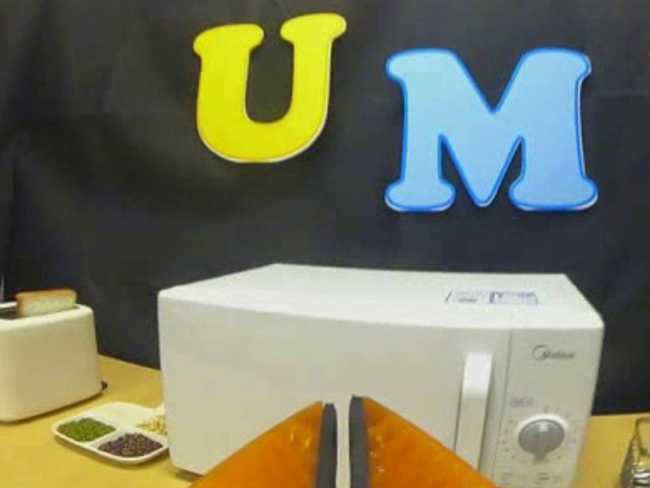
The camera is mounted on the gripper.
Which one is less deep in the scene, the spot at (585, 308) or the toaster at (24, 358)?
Pretty sure it's the spot at (585, 308).

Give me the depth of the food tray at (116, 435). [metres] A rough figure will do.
It's about 0.62 metres away.

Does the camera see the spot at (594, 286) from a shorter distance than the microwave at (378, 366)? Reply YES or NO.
NO

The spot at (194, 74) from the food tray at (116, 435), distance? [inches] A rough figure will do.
approx 31 inches

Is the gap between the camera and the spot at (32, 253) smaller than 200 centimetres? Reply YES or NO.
YES

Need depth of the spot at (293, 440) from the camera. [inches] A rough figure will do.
Roughly 5 inches.

